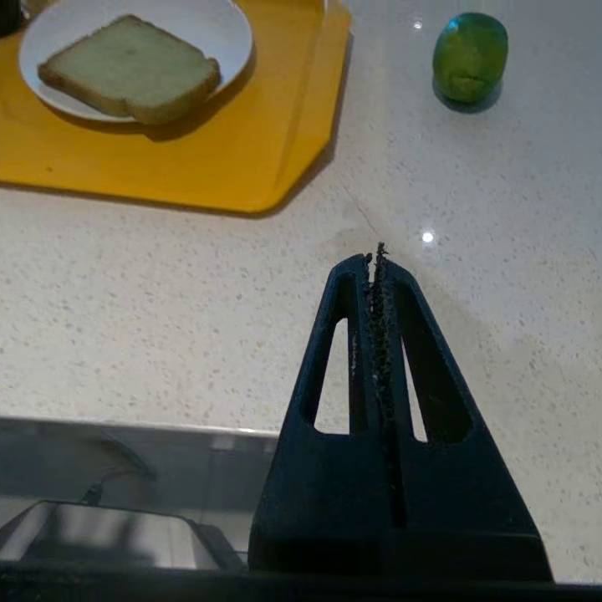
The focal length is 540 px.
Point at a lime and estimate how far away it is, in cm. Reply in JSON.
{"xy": [468, 56], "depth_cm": 43.7}
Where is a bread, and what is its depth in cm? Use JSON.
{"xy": [130, 66], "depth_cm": 44.6}
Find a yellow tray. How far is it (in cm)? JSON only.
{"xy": [30, 150], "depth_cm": 43.5}
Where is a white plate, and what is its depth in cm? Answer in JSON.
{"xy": [215, 25], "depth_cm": 49.9}
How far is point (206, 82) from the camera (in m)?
0.44
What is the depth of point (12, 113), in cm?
45.7
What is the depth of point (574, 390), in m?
0.35
